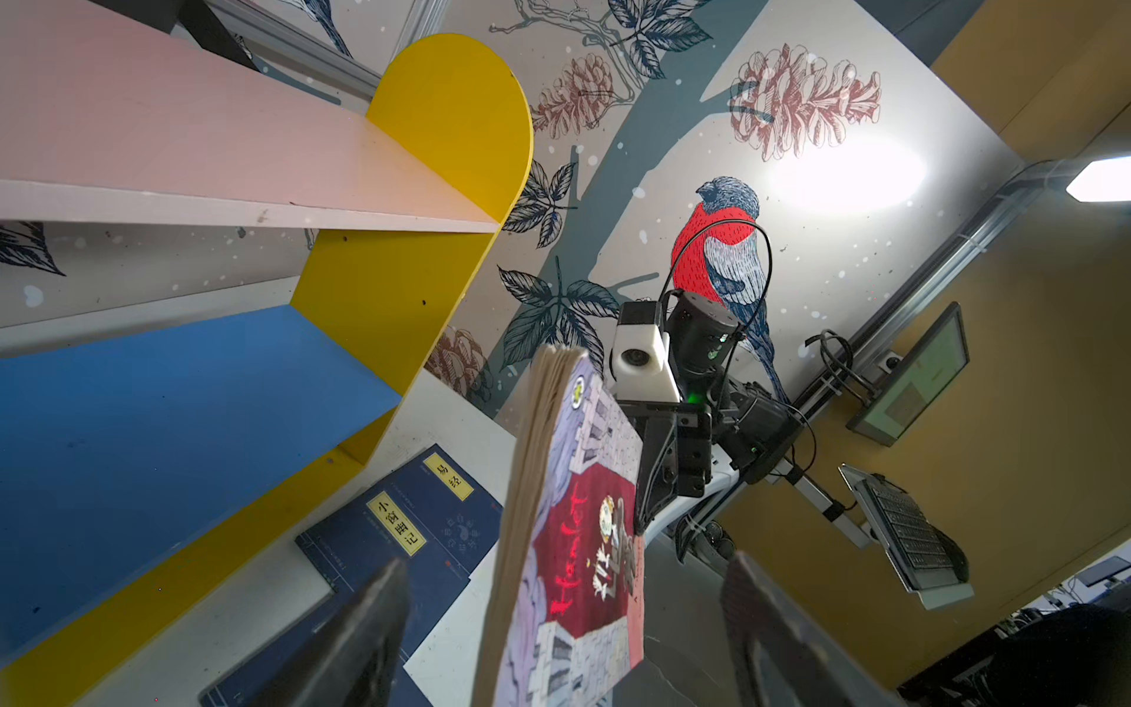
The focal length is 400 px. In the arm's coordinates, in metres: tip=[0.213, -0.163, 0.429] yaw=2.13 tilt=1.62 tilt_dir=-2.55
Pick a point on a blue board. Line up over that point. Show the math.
Blue board: pixel (155, 428)
Going straight down, the gripper lands at: (474, 679)
Error right in the image ≈ -0.230 m
Error up in the image ≈ 0.218 m
Image right, in the arm's axes = (cos(yaw), sin(yaw)) = (cos(2.13), sin(2.13)) = (-0.531, 0.848)
Image up, in the arm's axes = (-sin(yaw), cos(yaw)) = (-0.848, -0.531)
Move = error right × image right + error up × image up = -0.230 × (-0.531, 0.848) + 0.218 × (-0.848, -0.531) = (-0.063, -0.311) m
Goal = tip + move = (0.213, -0.163) + (-0.063, -0.311) = (0.150, -0.474) m
Distance to move = √((-0.063)² + (-0.311)²) = 0.317 m
Already lined up (within 0.02 m)? 0.317 ≥ 0.02, so no
